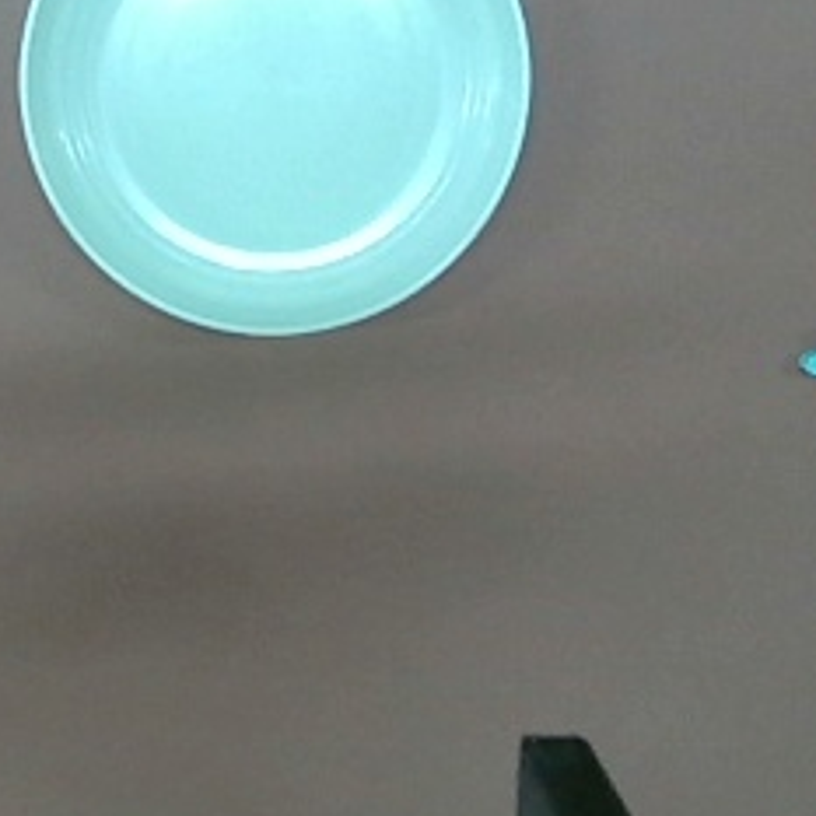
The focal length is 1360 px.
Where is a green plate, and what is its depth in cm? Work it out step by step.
Location: (278, 47)
Endpoints: (22, 80), (527, 80)
Size in the image = 527 - 22 = 505 px
Real size: about 19.6 cm
Distance = focal length * real size / size in the image = 1360 * 19.6 / 505 = 52.8 cm
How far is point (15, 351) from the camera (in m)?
0.57
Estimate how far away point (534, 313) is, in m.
0.56
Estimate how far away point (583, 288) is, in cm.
56.2
